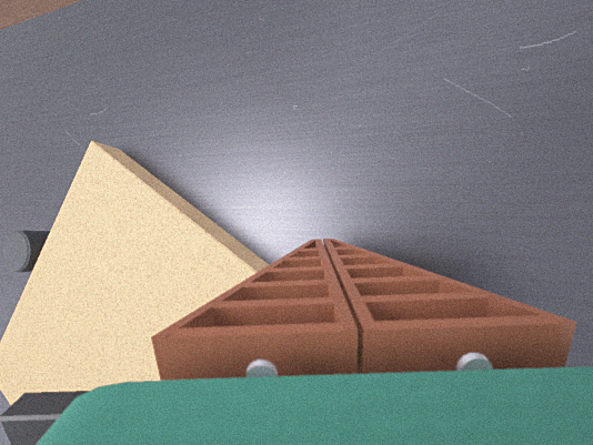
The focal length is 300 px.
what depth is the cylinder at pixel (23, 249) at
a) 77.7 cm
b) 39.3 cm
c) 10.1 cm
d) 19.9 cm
d) 19.9 cm
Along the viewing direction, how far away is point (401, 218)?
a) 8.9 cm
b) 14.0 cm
b) 14.0 cm
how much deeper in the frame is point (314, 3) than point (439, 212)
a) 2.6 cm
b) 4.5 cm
a) 2.6 cm
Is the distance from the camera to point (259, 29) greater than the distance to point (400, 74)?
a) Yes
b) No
a) Yes
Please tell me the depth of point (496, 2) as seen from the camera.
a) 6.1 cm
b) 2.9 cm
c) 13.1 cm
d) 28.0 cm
c) 13.1 cm
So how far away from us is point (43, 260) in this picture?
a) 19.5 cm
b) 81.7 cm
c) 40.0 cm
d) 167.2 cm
a) 19.5 cm
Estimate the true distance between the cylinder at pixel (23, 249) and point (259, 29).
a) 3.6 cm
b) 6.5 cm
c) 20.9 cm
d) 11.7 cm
c) 20.9 cm
